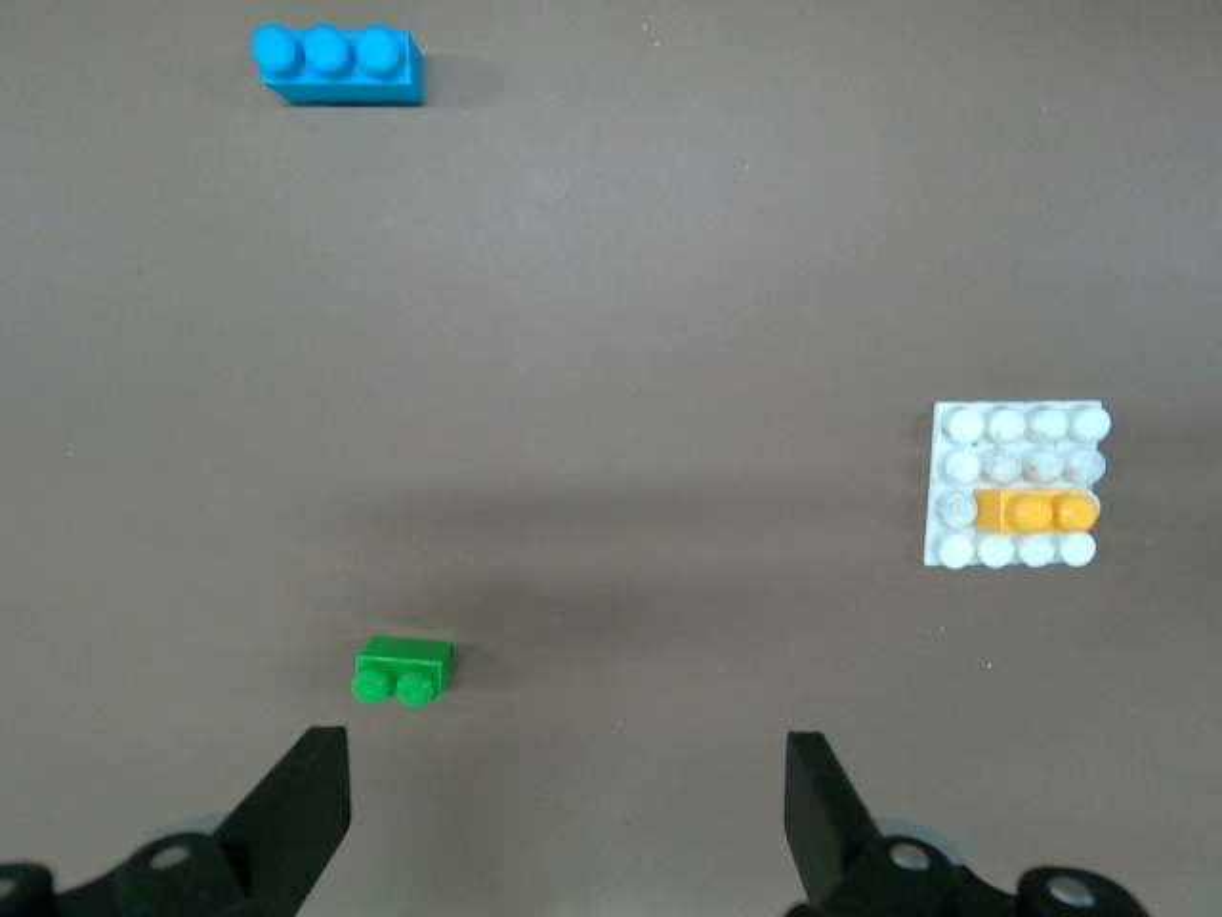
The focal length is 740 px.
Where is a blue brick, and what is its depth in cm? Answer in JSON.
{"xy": [319, 65], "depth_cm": 45.1}
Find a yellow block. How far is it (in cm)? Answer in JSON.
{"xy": [1007, 511], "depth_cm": 52.2}
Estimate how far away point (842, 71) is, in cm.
50.6
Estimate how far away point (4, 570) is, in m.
0.555
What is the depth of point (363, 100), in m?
0.492
